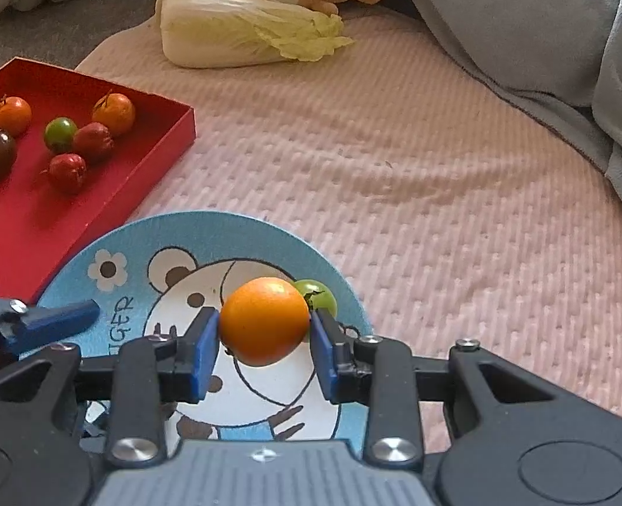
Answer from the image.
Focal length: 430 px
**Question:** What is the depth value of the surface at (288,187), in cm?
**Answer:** 33.0

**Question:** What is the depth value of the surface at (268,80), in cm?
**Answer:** 39.4

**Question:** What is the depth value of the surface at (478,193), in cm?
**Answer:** 34.3

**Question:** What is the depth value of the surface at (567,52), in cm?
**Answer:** 38.0

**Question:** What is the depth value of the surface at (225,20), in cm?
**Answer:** 36.8

